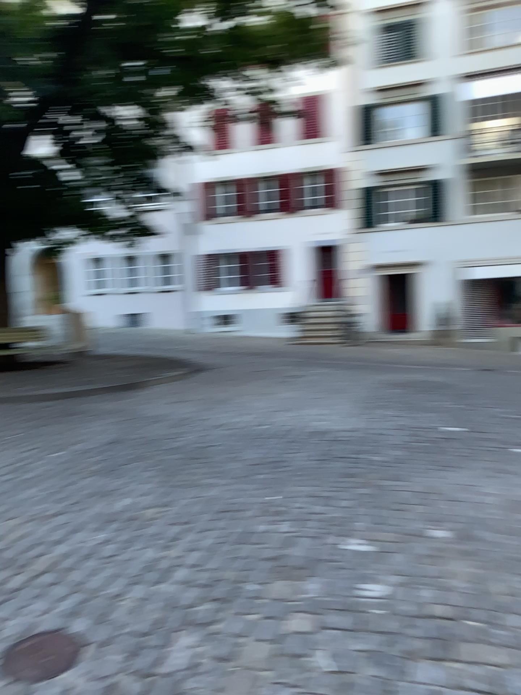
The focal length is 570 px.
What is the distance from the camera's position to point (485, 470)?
434cm

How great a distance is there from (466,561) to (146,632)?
5.15ft

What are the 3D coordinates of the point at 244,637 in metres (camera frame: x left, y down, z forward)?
(0.06, 1.16, 2.23)

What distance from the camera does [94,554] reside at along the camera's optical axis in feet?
9.77

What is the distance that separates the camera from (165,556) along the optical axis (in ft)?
9.61

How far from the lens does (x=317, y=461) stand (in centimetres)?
459

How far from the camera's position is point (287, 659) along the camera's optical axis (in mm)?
2098

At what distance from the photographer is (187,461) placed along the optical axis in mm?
4664

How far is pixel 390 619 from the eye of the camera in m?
2.33

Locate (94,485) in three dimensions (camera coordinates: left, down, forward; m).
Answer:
(1.16, 1.03, 4.07)

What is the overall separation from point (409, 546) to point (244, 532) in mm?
897

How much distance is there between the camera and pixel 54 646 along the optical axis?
7.21 feet

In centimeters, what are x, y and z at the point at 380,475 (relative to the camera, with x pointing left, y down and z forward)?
(-88, 99, 422)

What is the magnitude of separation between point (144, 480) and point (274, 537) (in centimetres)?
140

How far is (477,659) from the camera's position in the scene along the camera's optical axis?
2080mm
